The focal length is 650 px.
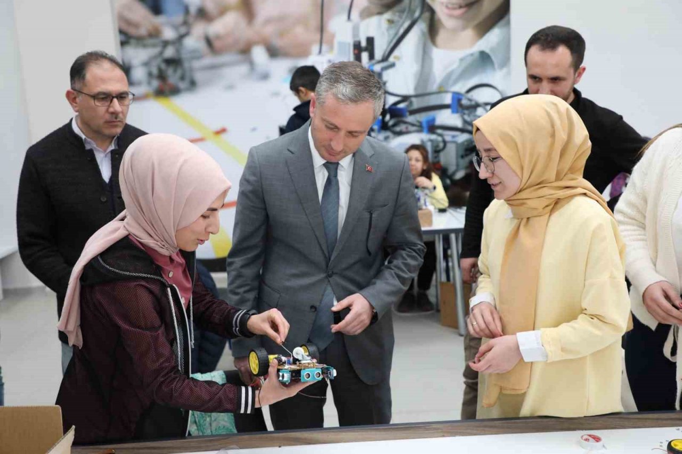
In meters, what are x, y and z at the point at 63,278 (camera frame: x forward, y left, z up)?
(2.26, 0.97, -0.18)

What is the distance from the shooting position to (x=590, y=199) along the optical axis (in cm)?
162

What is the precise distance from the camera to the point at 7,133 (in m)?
5.98

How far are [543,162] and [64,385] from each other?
1296 millimetres

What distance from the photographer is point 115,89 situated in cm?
245

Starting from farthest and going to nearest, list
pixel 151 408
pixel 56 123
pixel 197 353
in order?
pixel 56 123
pixel 197 353
pixel 151 408

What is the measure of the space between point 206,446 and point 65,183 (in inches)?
49.3

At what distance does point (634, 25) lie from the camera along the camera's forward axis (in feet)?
19.5

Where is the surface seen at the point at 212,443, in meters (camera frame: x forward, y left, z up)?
(1.55, 0.31, -0.52)

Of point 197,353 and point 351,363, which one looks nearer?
point 351,363

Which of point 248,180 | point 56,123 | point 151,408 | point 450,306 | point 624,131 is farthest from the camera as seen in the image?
point 56,123

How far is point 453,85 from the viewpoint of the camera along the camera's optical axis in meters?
6.12

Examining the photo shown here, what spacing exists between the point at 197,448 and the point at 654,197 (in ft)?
4.85

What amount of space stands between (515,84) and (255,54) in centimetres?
244

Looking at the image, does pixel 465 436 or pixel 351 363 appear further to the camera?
pixel 351 363

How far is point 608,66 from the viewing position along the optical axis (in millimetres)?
5996

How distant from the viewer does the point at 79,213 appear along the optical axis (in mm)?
2336

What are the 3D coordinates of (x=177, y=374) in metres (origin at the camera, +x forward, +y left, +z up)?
(1.48, 0.37, -0.34)

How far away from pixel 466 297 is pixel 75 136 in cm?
328

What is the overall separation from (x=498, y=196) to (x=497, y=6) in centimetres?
483

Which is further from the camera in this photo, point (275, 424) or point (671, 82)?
point (671, 82)

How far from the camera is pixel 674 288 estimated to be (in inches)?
75.5

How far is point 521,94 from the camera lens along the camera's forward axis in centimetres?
242
